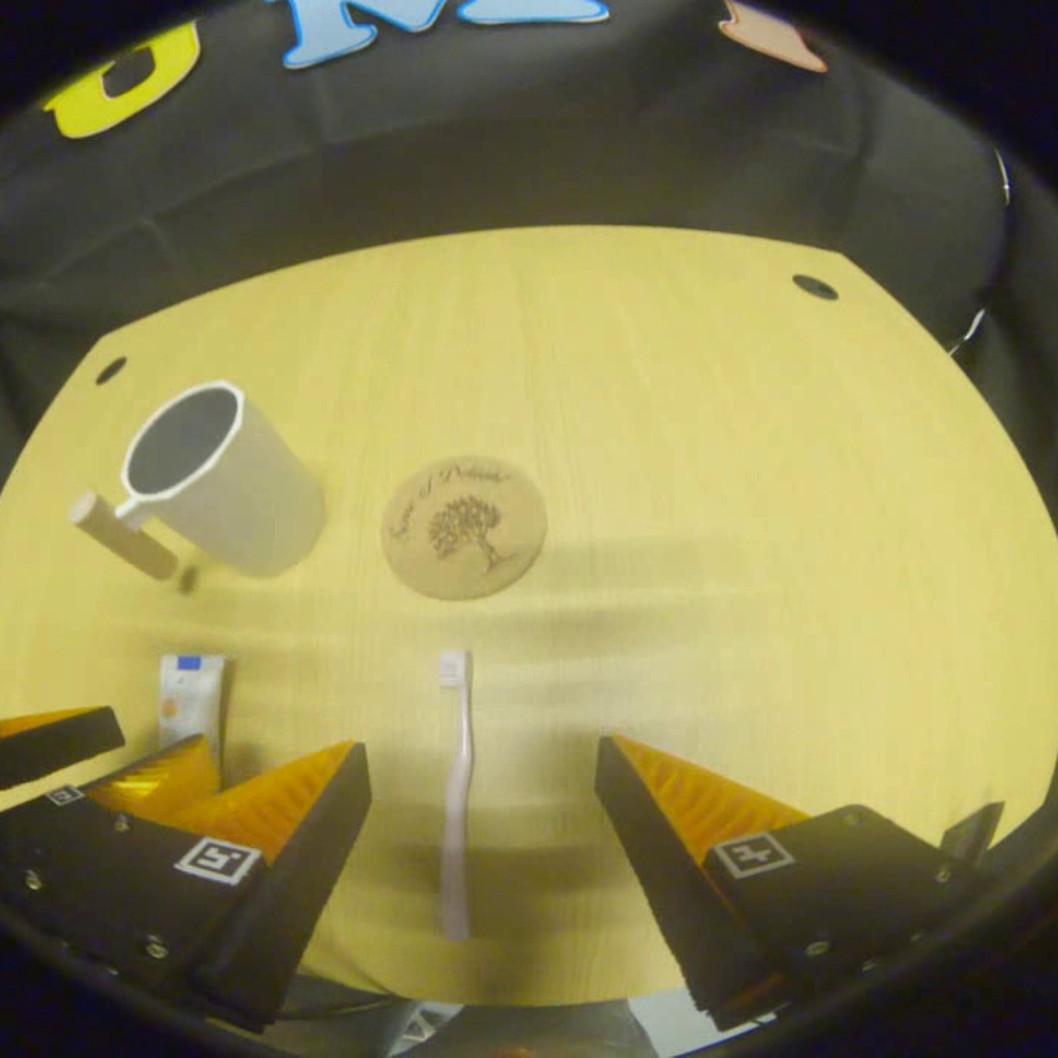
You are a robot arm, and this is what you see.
* **breadth of the round cork coaster at column 476, row 553:** 8.6 cm
* **the round cork coaster at column 476, row 553 depth from viewpoint:** 24.2 cm
* **the round cork coaster at column 476, row 553 distance from the toothbrush at column 457, row 666:** 6.6 cm
